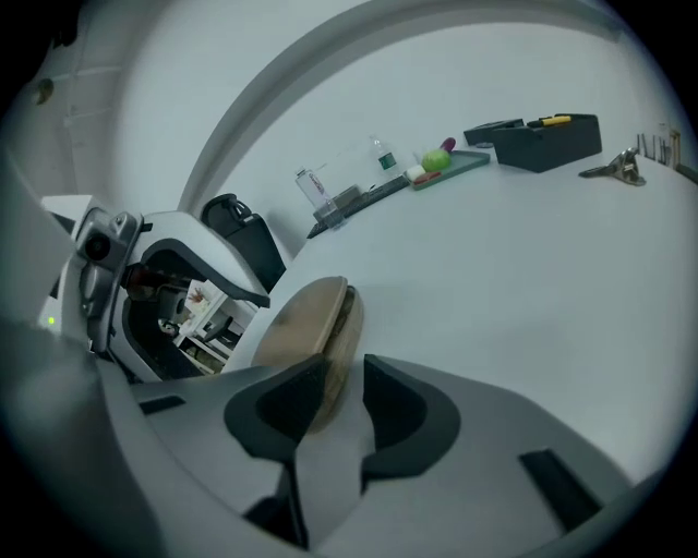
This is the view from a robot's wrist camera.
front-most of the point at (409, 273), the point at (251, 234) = point at (409, 273)
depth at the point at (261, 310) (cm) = 39.1
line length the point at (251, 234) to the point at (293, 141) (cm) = 52.0
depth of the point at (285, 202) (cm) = 88.8
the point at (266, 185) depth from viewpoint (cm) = 83.7
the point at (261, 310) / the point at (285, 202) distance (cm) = 73.4
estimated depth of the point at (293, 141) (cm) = 66.6
